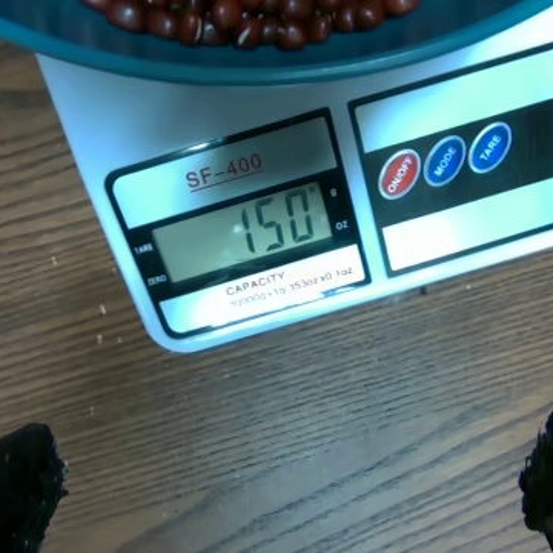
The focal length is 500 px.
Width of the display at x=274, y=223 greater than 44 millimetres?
no
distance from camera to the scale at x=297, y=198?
151 millimetres
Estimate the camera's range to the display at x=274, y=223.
153 millimetres
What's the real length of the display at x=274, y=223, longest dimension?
52 millimetres
